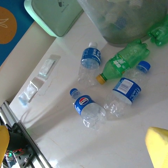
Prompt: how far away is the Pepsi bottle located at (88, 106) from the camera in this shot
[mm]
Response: Around 356 mm.

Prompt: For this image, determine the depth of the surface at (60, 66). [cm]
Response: Around 60.0 cm.

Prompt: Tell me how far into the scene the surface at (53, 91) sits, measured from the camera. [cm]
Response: Around 54.7 cm.

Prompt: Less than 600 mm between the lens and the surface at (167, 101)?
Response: Yes.

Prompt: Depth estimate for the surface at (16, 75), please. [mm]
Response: Around 723 mm.

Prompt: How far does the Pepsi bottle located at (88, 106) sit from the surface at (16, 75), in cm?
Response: Around 53.5 cm.

